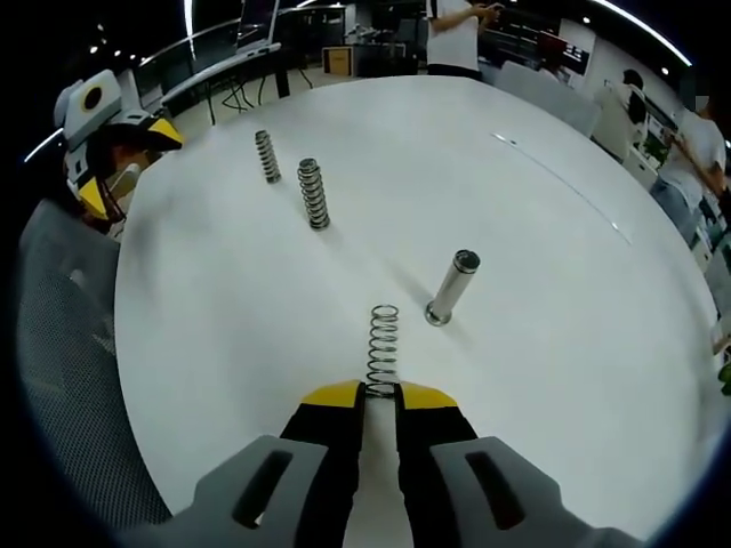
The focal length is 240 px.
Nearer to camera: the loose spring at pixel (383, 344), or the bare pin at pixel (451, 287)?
the bare pin
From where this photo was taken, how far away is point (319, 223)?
about 18.0 cm
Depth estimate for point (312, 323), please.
about 14.3 cm
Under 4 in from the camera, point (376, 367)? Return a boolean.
false
